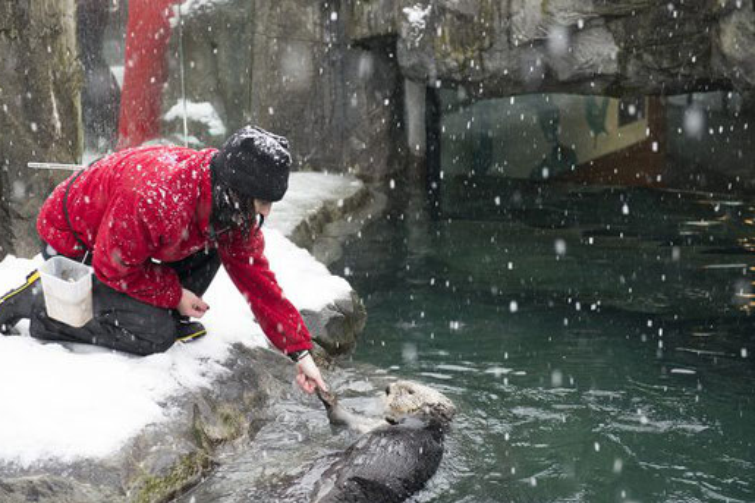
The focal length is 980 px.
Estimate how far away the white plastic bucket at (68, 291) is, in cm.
402.7
